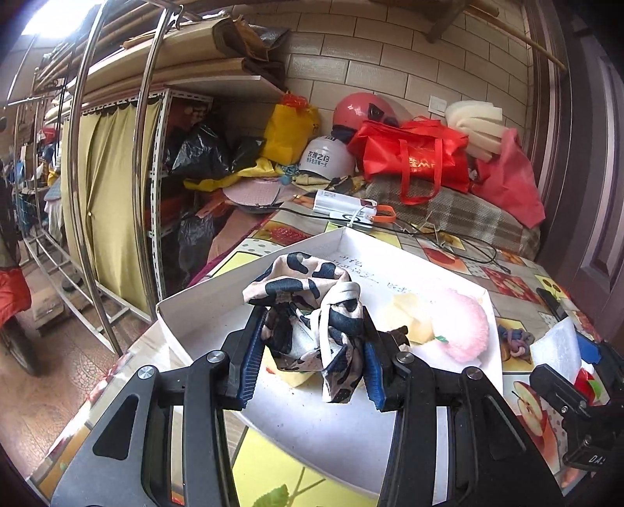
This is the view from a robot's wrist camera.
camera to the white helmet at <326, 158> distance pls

roughly 805 millimetres

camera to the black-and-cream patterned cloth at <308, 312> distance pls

roughly 104 millimetres

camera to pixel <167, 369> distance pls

roughly 139 millimetres

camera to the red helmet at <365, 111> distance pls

roughly 722 millimetres

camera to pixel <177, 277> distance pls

roughly 1029 millimetres

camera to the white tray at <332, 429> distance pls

roughly 129 millimetres

